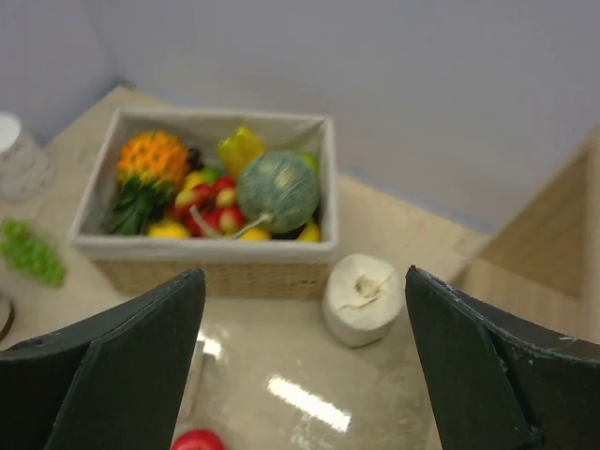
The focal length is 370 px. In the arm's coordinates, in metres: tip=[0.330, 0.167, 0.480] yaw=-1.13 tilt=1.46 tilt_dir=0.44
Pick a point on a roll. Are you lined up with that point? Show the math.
Roll: at (364, 295)
Where the gripper would land if lowered straight down: (289, 417)
Offset right in the picture ≈ 0.100 m
Offset up in the picture ≈ 0.144 m
Picture right, in the arm's axes = (cos(yaw), sin(yaw)) = (cos(-1.13), sin(-1.13)) = (0.427, -0.904)
Picture up, in the arm's axes = (-sin(yaw), cos(yaw)) = (0.904, 0.427)
Move = offset right × picture right + offset up × picture up = 0.100 × (0.427, -0.904) + 0.144 × (0.904, 0.427) = (0.173, -0.029) m
Target = tip + move = (0.330, 0.167) + (0.173, -0.029) = (0.503, 0.138) m
Length of the move = √(0.173² + (-0.029)²) = 0.175 m
Lined up (within 0.02 m)? 0.175 ≥ 0.02, so no
